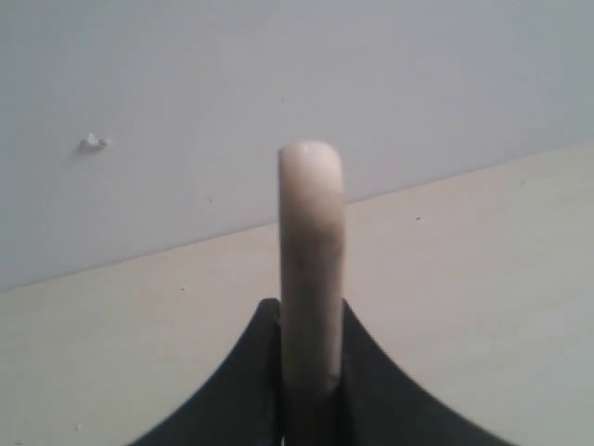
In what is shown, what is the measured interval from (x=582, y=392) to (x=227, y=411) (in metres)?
0.265

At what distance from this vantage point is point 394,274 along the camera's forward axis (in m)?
0.374

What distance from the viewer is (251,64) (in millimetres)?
399

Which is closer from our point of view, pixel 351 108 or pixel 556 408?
pixel 556 408

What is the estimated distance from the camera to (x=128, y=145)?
1.356 feet

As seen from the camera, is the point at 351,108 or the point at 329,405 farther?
the point at 351,108

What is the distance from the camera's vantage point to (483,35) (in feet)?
1.403

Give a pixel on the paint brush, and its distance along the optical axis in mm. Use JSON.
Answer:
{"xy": [311, 242], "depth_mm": 72}

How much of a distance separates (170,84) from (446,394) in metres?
0.316

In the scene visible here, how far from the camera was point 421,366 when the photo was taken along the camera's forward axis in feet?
0.958

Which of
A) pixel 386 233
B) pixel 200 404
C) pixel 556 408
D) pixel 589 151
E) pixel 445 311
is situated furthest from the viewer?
pixel 589 151

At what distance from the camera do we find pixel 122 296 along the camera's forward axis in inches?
16.32

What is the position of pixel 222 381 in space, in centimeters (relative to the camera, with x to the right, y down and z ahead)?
(-1.3, 3.0, 8.0)

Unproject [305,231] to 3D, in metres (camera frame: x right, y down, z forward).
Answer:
(0.002, 0.004, 0.071)

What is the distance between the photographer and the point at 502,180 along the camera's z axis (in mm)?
470

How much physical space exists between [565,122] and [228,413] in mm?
534

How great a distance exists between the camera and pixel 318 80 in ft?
1.370

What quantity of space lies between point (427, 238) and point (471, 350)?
12.9 centimetres
